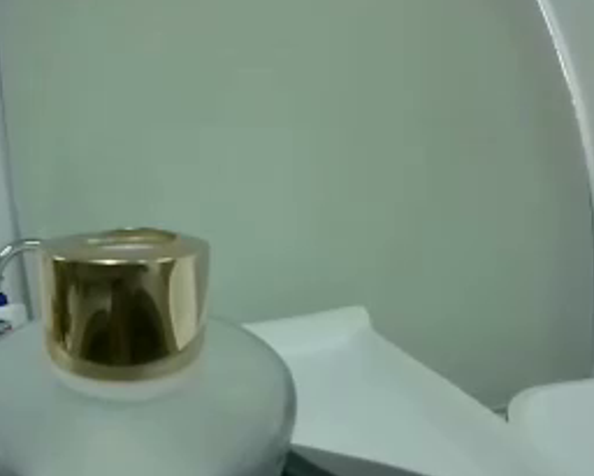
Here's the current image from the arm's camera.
Input: Please determine how far apart pixel column 29, row 22 and pixel column 321, row 126 are. I need it in inches.
Output: My estimate is 31.5 in.
Input: what is distance of pixel column 388, row 191 to the camera
I need it in inches.
Output: About 33.2 in from the camera.
Input: Estimate the distance from the camera to pixel column 35, row 103. I need it in inches.
Output: Roughly 26.7 in.
Input: What's the z-distance of pixel column 305, row 56 from the camera (inches)?
Output: I'd estimate 32.0 in.
Input: how far away is pixel column 321, row 126 from the camera in this shot
I need it in inches.
Output: That's 32.1 in.
Input: Tell me the distance from the viewpoint to pixel column 29, row 22. I need it in inches.
Output: Maybe 26.6 in.
